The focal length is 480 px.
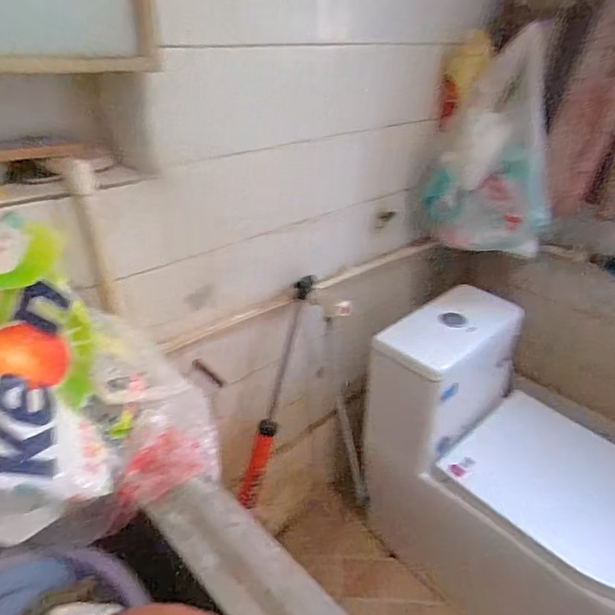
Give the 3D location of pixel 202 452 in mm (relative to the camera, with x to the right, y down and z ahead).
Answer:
(-132, 182, 607)

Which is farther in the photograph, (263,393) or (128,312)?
(263,393)

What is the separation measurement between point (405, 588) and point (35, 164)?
124.3 centimetres

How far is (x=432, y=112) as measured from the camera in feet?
3.293

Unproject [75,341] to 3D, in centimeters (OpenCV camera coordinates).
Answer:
(-27.6, 4.0, 57.7)

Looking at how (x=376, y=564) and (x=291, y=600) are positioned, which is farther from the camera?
(x=376, y=564)

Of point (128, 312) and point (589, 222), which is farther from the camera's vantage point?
point (589, 222)

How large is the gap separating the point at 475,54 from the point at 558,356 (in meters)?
0.867

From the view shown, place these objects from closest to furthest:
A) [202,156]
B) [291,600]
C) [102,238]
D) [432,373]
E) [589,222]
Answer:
[291,600] → [102,238] → [202,156] → [432,373] → [589,222]

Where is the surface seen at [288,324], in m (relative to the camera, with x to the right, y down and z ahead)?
(-0.038, 0.034, 0.978)

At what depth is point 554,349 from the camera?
1370 mm

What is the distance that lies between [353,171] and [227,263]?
338 mm

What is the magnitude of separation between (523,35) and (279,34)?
462 millimetres

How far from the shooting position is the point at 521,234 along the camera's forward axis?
40.29 inches

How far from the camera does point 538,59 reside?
2.911ft

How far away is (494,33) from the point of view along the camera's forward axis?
915 mm

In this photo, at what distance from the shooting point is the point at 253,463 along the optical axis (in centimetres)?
102.3

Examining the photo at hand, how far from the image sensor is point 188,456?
576 millimetres

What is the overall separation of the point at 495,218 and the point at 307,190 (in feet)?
1.348

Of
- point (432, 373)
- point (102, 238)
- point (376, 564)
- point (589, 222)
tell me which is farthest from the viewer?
point (376, 564)

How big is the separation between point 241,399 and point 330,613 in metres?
0.596

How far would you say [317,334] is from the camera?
1103mm

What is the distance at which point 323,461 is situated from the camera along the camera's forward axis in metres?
1.339
